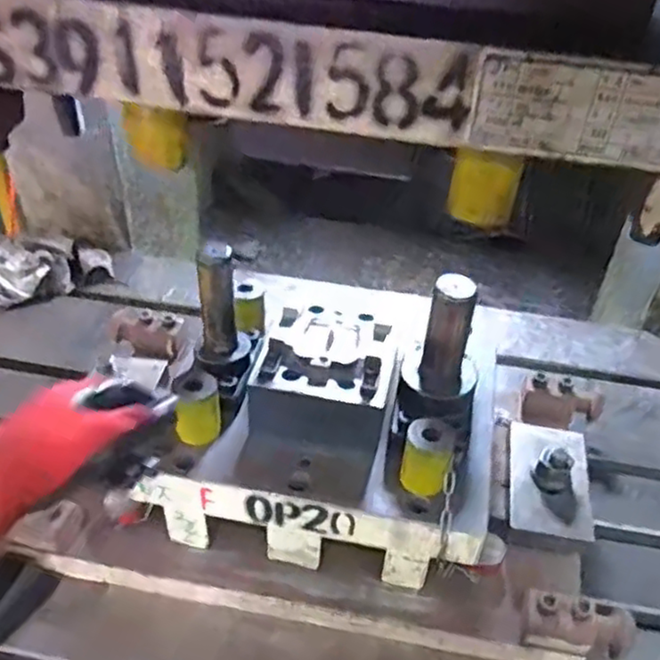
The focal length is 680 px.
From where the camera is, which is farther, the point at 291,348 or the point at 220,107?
the point at 291,348

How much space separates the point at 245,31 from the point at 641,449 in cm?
72.5

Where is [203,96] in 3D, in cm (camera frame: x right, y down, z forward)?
(-6.8, -12.1, 40.3)

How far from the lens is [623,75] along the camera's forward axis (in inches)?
14.14

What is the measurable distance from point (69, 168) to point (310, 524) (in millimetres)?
766

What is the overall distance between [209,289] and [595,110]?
372 mm

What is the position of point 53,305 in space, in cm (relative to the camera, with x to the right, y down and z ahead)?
(-42.1, -2.7, 107.0)

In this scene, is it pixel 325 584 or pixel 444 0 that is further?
pixel 325 584

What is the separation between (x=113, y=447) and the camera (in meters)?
0.430

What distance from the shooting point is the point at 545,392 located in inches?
32.48

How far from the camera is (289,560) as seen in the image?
24.55 inches

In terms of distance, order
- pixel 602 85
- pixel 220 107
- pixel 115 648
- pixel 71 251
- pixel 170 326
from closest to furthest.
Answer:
pixel 602 85 → pixel 220 107 → pixel 115 648 → pixel 170 326 → pixel 71 251

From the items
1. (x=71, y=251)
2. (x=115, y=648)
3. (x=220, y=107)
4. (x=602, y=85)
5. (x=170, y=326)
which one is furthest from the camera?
(x=71, y=251)

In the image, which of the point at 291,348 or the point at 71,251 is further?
the point at 71,251

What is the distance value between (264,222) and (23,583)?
4.799 ft

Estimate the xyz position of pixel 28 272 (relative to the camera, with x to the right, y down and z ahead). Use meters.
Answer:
(-0.444, -0.072, 1.043)

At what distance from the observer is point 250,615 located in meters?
0.612

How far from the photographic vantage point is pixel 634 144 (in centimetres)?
37.0

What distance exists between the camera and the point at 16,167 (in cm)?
115.2

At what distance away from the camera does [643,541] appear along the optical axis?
2.369 feet

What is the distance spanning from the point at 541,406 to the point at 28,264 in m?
0.761

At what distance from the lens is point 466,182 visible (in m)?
0.439

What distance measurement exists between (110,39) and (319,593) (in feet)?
1.550
